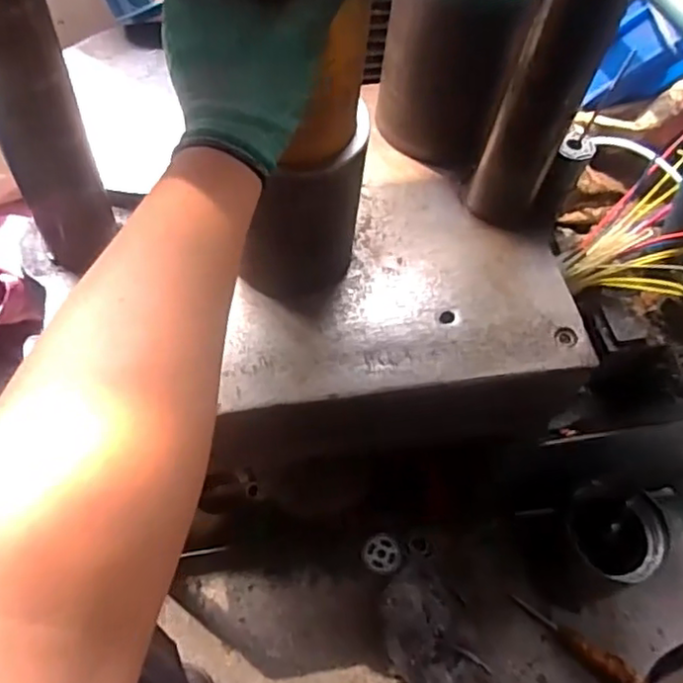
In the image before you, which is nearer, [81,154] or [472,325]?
[81,154]

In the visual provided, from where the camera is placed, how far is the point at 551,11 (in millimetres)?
463

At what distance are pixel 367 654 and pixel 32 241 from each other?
2.038 feet

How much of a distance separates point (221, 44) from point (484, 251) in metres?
0.334

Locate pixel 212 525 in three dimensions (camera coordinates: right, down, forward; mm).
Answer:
(-170, 237, 845)

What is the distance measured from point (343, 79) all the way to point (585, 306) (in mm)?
419

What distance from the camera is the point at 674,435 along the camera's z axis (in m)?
0.928

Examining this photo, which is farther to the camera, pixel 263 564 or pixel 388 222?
pixel 263 564

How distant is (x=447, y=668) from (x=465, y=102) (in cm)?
64.8

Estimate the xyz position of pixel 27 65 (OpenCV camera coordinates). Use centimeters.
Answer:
(-20.8, -18.3, 41.2)

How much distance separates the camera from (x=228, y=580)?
0.852m

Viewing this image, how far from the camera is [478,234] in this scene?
2.019 ft

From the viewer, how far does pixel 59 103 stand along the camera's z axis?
44.5cm

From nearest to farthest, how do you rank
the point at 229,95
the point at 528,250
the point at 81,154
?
the point at 229,95 → the point at 81,154 → the point at 528,250

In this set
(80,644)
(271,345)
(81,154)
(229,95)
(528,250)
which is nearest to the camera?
(80,644)

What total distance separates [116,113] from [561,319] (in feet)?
1.589

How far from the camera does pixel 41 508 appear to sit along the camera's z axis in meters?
0.215

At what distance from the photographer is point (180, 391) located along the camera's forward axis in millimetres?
276

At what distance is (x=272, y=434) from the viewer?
33.85 inches

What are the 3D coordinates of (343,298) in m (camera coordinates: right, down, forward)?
(0.001, -0.039, 0.569)

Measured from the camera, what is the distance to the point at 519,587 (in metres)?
0.879

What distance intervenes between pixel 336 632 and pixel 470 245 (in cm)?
53.0

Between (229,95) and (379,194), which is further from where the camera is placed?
(379,194)
